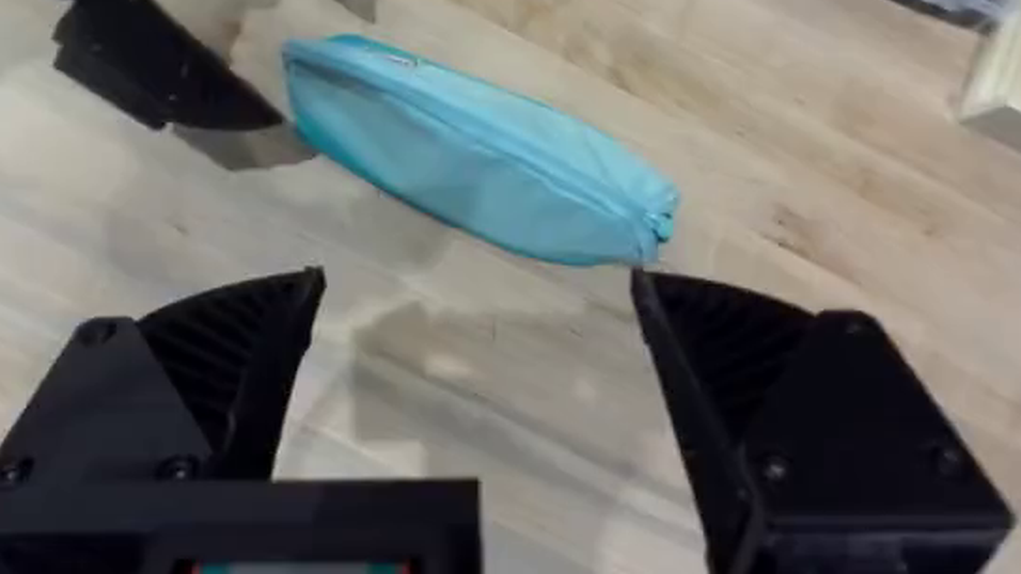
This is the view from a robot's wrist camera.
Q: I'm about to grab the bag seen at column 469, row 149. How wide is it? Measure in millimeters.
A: 80
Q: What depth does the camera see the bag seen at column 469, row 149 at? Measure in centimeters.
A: 36.0
